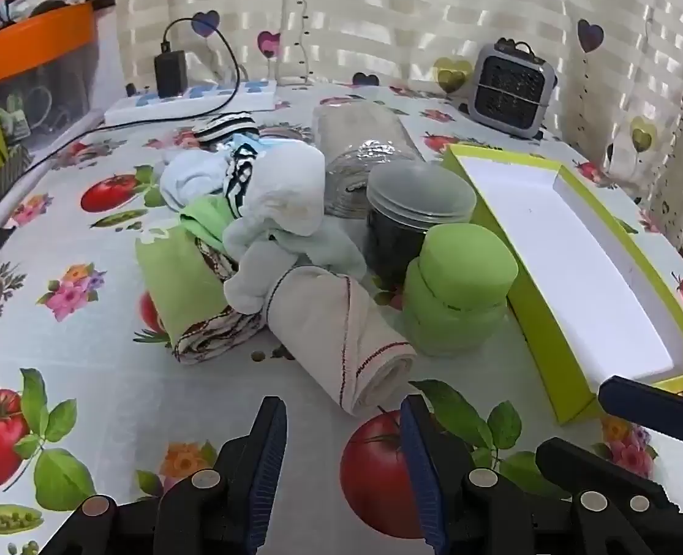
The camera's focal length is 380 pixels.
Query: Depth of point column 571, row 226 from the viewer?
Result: About 12.9 inches.
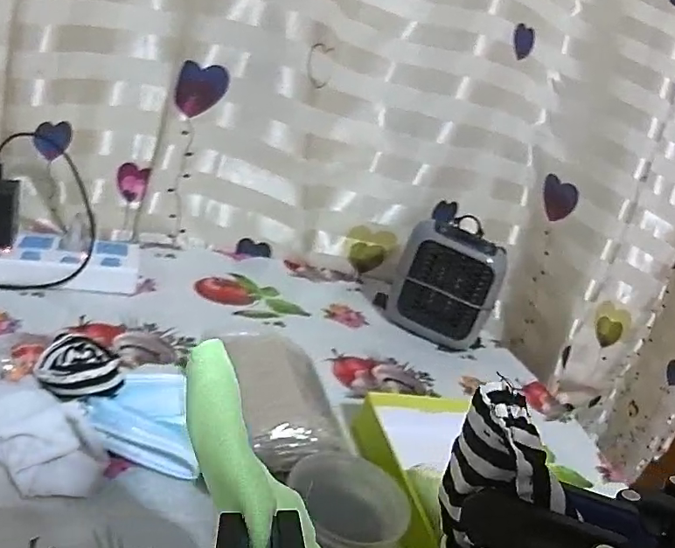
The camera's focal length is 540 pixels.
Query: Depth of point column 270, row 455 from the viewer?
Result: About 11.4 inches.
